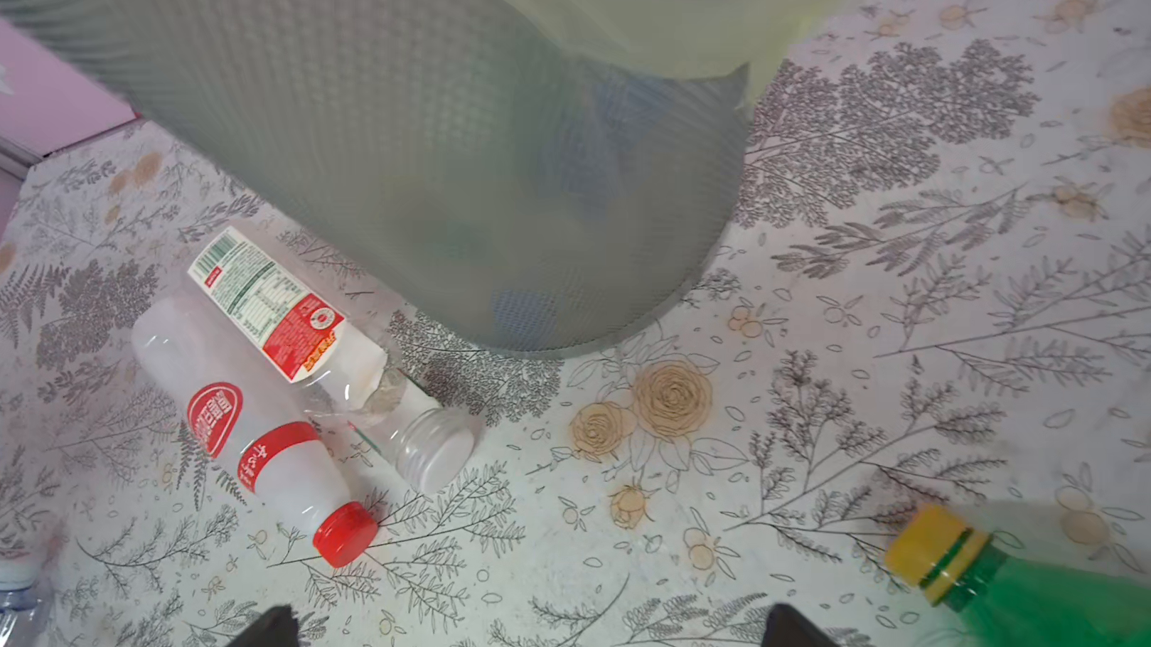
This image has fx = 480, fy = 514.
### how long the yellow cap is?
It measures roughly 2.8 cm.

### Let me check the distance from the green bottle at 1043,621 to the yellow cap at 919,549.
They're about 3.4 cm apart.

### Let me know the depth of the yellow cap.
17.4 cm.

